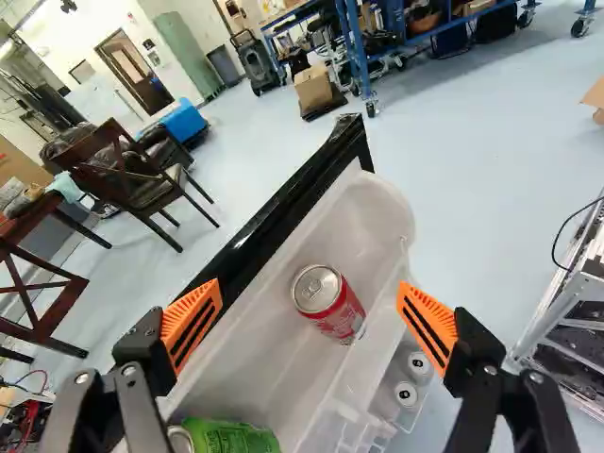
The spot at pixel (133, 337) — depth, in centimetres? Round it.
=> 11 centimetres
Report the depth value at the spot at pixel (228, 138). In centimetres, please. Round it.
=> 322 centimetres
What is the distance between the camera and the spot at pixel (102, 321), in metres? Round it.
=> 1.59 metres
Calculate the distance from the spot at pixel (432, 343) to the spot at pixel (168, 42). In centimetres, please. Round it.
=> 687 centimetres
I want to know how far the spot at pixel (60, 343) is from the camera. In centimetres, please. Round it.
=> 131 centimetres
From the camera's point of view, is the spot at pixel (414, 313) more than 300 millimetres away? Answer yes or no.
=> no
